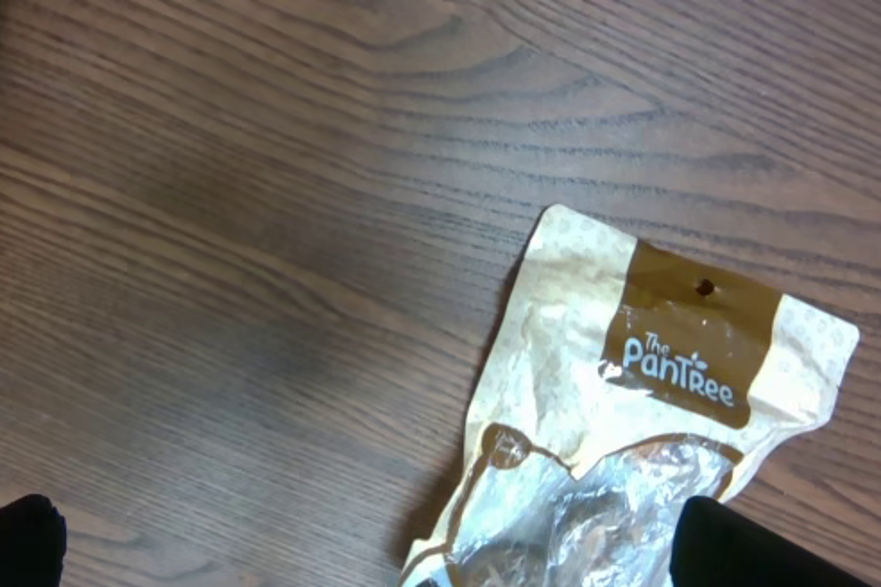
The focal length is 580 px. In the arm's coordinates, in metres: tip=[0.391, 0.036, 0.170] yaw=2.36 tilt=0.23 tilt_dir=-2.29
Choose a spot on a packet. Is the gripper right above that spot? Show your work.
Packet: pixel (665, 367)
Where the gripper would land: (362, 312)
Error right in the image ≈ 0.130 m
Error up in the image ≈ -0.017 m
Image right, in the arm's axes = (cos(yaw), sin(yaw)) = (cos(2.36), sin(2.36)) = (-0.710, 0.704)
Image up, in the arm's axes = (-sin(yaw), cos(yaw)) = (-0.704, -0.710)
Move = error right × image right + error up × image up = 0.130 × (-0.710, 0.704) + (-0.017) × (-0.704, -0.710) = (-0.080, 0.104) m
New position = tip + move = (0.391, 0.036) + (-0.080, 0.104) = (0.311, 0.140) m
Length of the move = √((-0.080)² + 0.104²) = 0.131 m
Lined up (within 0.02 m)? 0.131 ≥ 0.02, so no
